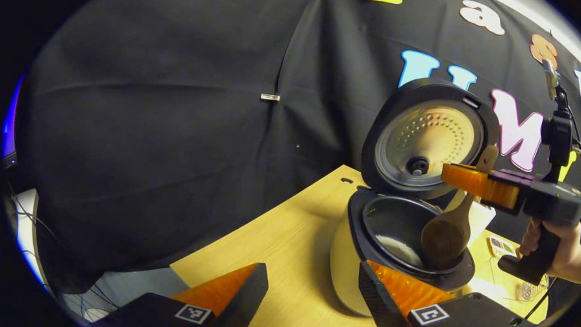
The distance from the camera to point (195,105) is 0.637 metres.
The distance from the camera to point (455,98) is 0.211 metres.
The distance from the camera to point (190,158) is 0.710 metres.
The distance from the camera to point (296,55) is 0.865 metres.
